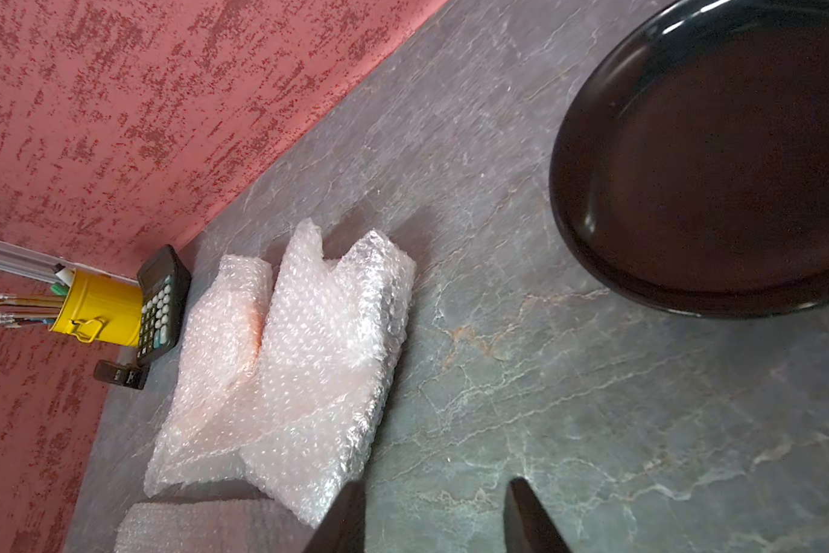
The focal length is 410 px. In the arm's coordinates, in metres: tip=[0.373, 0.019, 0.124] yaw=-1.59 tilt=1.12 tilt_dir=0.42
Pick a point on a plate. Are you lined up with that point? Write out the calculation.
Plate: pixel (787, 138)
Spot straight below the gripper: (605, 509)
Offset right in the image ~ 0.099 m
Offset up in the image ~ 0.123 m
Image right, in the arm's axes = (cos(yaw), sin(yaw)) = (cos(-1.59), sin(-1.59)) = (-0.019, -1.000)
Image up, in the arm's axes = (-sin(yaw), cos(yaw)) = (1.000, -0.019)
Move = offset right * image right + offset up * image up = 0.099 * (-0.019, -1.000) + 0.123 * (1.000, -0.019) = (0.121, -0.101) m
Target = tip + move = (0.373, 0.019) + (0.121, -0.101) = (0.494, -0.082) m
Distance to move = sqrt(0.121**2 + (-0.101)**2) = 0.158 m
Lined up (within 0.02 m)? 0.158 >= 0.02, so no
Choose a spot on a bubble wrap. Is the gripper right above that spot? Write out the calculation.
Bubble wrap: pixel (227, 314)
Spot straight below the gripper: (605, 509)
Offset right in the image ~ -0.299 m
Offset up in the image ~ 0.144 m
Image right, in the arm's axes = (cos(yaw), sin(yaw)) = (cos(-1.59), sin(-1.59)) = (-0.019, -1.000)
Image up, in the arm's axes = (-sin(yaw), cos(yaw)) = (1.000, -0.019)
Move = offset right * image right + offset up * image up = -0.299 * (-0.019, -1.000) + 0.144 * (1.000, -0.019) = (0.150, 0.296) m
Target = tip + move = (0.373, 0.019) + (0.150, 0.296) = (0.523, 0.315) m
Distance to move = sqrt(0.150**2 + 0.296**2) = 0.332 m
Lined up (within 0.02 m)? 0.332 >= 0.02, so no
